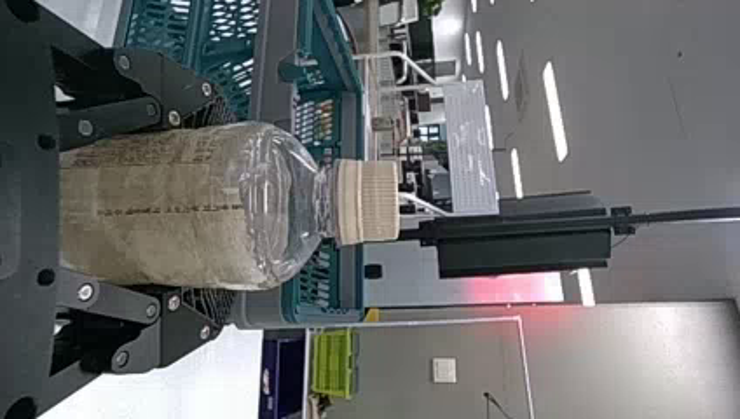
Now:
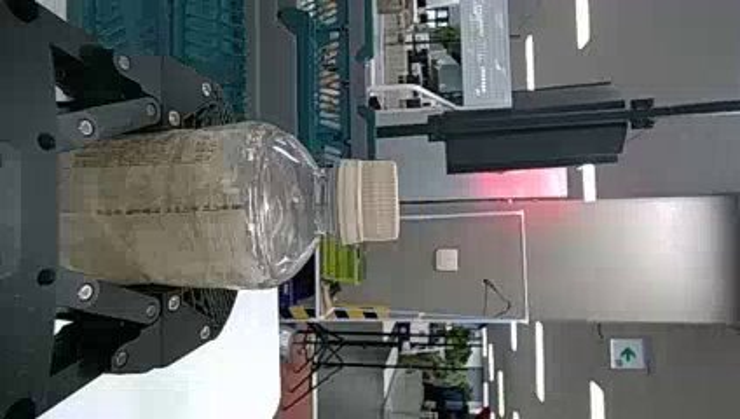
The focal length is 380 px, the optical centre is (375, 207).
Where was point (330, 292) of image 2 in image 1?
[319, 406]
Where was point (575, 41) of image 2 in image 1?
[555, 154]
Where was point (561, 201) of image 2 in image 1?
[559, 306]
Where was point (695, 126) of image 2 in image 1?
[678, 232]
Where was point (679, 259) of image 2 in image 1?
[691, 370]
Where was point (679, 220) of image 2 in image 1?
[683, 326]
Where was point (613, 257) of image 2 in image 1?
[620, 368]
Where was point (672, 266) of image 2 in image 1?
[685, 378]
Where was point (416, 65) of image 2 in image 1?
[410, 174]
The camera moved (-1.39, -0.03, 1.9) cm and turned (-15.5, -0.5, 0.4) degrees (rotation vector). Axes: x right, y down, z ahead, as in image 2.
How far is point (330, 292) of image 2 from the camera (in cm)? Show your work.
In image 1: (319, 406)
Lens distortion: small
With the camera's turn undone = (319, 406) rotated by (15.5, 0.5, -0.4) degrees = (328, 289)
Disparity in y = 289 - 292 = -3 px, too small to triangulate
Estimated depth ~ 221.7 cm
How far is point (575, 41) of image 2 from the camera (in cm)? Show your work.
In image 1: (555, 154)
Lens distortion: small
With the camera's turn undone = (555, 154) rotated by (15.5, 0.5, -0.4) degrees = (573, 40)
Disparity in x = 573 - 575 = -2 px, too small to triangulate
Estimated depth ~ 424.3 cm
